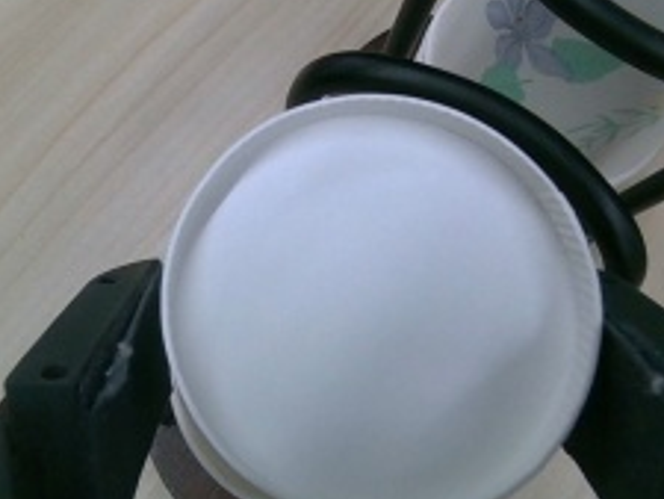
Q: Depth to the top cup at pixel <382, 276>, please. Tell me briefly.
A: About 81 millimetres from the camera.
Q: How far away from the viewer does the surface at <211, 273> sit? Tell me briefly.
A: Roughly 82 millimetres from the viewpoint.
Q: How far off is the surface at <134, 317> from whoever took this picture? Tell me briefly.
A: 82 millimetres or so.
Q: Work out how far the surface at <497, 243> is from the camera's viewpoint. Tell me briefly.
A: Maybe 82 millimetres.
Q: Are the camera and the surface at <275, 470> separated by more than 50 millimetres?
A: Yes
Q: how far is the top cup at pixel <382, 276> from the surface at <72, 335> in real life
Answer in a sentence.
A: I get 39 millimetres.
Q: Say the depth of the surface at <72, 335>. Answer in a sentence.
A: I'd estimate 75 millimetres.
